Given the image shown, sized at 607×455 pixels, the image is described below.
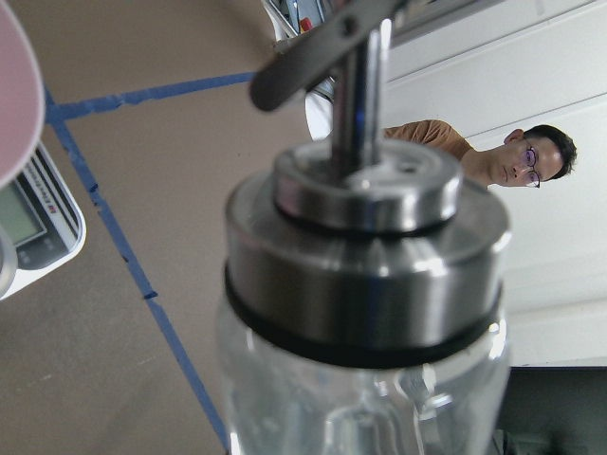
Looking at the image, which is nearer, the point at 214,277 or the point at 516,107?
the point at 214,277

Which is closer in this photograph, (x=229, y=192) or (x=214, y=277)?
(x=214, y=277)

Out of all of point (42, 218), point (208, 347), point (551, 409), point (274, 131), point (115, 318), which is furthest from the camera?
point (551, 409)

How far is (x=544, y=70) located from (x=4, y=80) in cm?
253.1

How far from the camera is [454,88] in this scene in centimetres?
231.8

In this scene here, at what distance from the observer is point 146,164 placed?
32.2 cm

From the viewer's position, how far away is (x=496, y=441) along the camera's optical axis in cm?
91.8

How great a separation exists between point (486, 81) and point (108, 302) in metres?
2.40

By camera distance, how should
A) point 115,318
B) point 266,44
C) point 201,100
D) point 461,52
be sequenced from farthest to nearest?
point 461,52, point 266,44, point 201,100, point 115,318

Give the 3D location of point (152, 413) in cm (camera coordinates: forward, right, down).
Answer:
(27.1, -9.4, 11.6)

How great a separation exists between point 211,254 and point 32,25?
0.20 metres

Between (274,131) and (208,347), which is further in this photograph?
(274,131)

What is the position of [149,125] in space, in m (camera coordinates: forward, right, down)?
(0.335, -0.119, -0.077)

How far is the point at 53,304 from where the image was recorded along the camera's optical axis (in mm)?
232

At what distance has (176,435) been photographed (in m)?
0.28

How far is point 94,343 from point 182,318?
0.244ft

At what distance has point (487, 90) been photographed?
2.28 metres

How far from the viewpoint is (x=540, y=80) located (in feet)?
7.21

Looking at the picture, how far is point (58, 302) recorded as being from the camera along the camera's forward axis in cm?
23.5

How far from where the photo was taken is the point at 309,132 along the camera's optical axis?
0.64 meters

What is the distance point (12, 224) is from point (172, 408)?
6.05 inches

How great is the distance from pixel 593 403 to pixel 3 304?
35.58 inches

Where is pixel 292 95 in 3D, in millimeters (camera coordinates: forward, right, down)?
(222, -6, -66)
